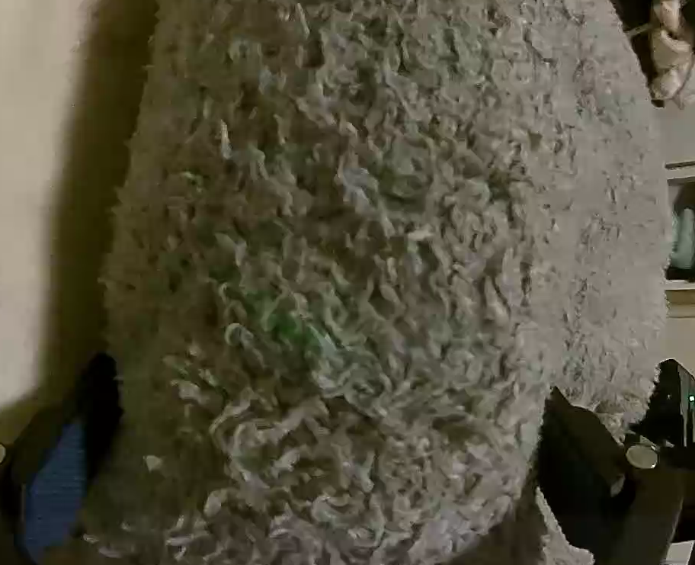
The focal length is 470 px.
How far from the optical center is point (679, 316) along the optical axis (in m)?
2.42

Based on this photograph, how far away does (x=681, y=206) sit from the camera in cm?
210.3

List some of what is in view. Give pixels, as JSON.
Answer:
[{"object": "grey fleece pants", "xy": [368, 161]}, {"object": "green light", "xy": [691, 398]}]

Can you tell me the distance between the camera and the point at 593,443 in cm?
8.3

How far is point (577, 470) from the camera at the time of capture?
3.22 inches

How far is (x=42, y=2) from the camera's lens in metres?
0.07
